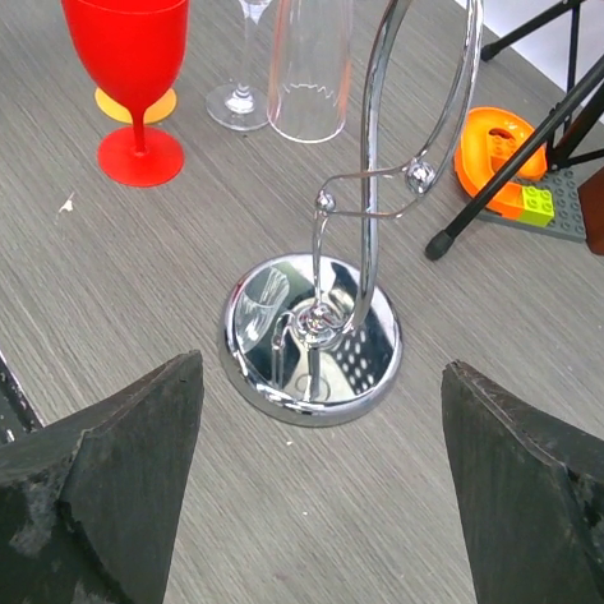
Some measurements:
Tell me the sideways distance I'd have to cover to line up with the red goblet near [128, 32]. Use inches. 5.1 left
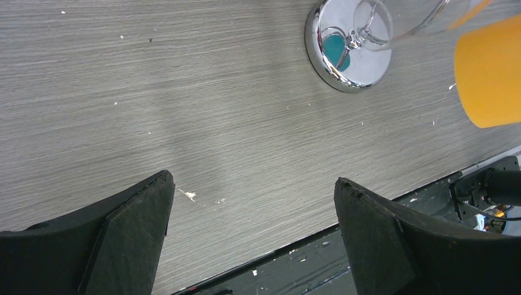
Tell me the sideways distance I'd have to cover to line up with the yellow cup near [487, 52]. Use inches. 6.4 right
